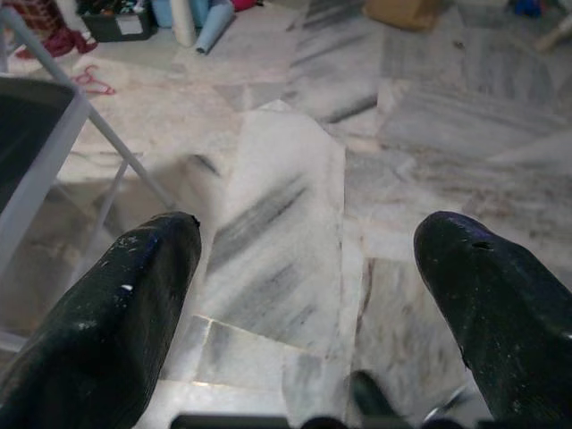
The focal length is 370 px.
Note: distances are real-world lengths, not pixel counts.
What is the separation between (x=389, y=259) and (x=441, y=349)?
0.23 m

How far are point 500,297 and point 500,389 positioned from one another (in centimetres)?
1.8

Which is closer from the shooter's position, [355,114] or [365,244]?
[365,244]

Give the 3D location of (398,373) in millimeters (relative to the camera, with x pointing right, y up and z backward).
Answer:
(225, -331, -752)

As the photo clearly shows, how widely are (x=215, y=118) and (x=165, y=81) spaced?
24.4 cm

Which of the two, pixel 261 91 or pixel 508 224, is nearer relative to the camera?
pixel 508 224

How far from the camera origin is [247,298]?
82.3 centimetres

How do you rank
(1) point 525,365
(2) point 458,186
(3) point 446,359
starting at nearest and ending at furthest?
(1) point 525,365 < (3) point 446,359 < (2) point 458,186

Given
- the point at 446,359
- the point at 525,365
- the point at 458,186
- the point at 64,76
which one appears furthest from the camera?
the point at 458,186

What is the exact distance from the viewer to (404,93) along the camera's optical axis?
1.21 meters

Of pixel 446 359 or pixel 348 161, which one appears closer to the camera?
pixel 446 359

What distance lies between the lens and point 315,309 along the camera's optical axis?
815 mm

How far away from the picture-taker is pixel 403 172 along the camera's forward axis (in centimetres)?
102.7

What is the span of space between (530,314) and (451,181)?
1.05 metres

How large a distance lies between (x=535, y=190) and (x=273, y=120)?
30.76 inches

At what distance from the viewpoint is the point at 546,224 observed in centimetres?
95.4

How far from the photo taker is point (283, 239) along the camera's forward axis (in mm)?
902

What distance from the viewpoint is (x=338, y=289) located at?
0.84 m

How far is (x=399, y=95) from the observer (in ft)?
3.93

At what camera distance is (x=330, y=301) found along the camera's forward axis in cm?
82.6

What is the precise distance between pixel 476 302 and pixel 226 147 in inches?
40.08

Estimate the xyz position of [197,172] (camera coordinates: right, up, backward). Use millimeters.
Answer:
(-254, 114, -995)

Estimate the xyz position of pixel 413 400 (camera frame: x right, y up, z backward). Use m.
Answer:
(0.248, -0.375, -0.725)
